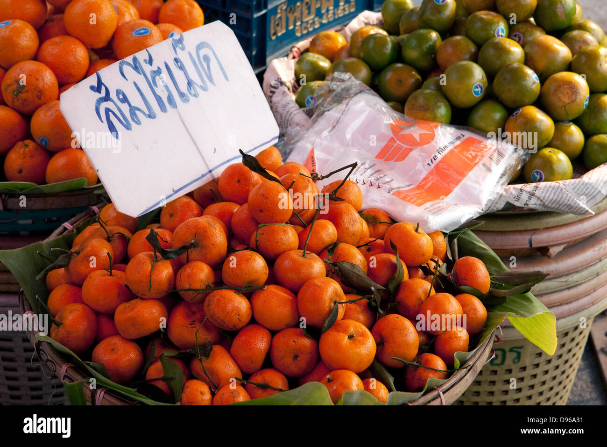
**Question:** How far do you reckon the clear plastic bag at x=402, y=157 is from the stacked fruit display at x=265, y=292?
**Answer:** roughly 35.3 cm

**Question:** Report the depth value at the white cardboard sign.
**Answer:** It's 85.6 cm away.

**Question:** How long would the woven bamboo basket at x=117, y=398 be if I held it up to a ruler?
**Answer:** 39.3 cm.

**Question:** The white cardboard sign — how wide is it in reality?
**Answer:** That'd be about 19.7 cm.

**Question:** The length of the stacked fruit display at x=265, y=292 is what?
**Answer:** My estimate is 40.7 cm.

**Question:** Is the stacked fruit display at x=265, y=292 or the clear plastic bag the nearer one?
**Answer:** Pretty sure it's the stacked fruit display.

